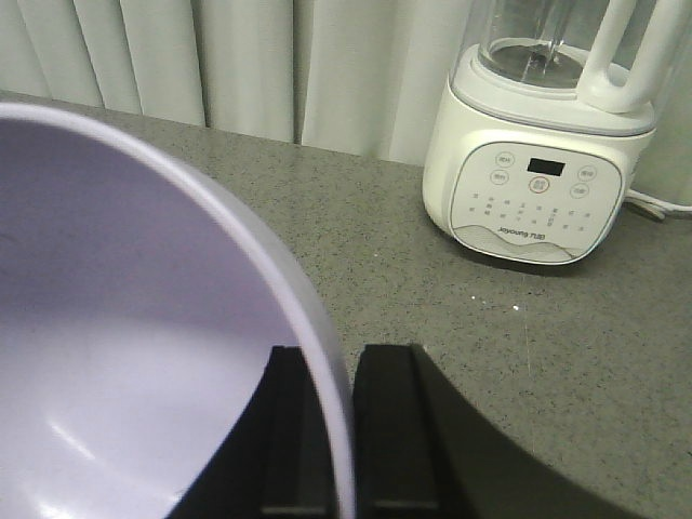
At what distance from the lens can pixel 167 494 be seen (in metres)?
0.149

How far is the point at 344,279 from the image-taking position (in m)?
0.549

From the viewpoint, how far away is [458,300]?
54.0 cm

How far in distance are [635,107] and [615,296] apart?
195 millimetres

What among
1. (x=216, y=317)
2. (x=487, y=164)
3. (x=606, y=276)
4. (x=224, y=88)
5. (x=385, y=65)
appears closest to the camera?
(x=216, y=317)

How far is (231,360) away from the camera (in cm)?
14.8

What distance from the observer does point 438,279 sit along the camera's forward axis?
0.560 m

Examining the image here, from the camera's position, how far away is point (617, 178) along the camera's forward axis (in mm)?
491

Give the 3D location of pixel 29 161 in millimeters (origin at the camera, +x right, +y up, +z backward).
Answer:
(-68, 18, -117)

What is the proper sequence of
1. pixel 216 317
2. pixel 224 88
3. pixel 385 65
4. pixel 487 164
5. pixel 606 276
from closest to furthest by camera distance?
pixel 216 317
pixel 487 164
pixel 606 276
pixel 385 65
pixel 224 88

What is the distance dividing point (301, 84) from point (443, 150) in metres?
0.257

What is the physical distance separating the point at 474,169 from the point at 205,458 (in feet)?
1.367

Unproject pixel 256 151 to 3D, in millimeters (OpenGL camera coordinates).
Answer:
(-120, 123, -728)

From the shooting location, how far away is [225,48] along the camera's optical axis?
27.86 inches

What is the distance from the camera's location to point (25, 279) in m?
0.145

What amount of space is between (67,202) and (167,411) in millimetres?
64

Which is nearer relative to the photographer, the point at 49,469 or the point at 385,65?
the point at 49,469

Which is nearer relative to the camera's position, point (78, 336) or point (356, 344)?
point (78, 336)

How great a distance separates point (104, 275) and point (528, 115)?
42.6cm

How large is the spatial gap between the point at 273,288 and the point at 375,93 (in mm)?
638

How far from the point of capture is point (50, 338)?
0.153 meters

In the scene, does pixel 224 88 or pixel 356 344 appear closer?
pixel 356 344

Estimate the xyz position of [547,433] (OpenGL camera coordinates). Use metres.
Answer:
(0.162, -0.152, -0.432)
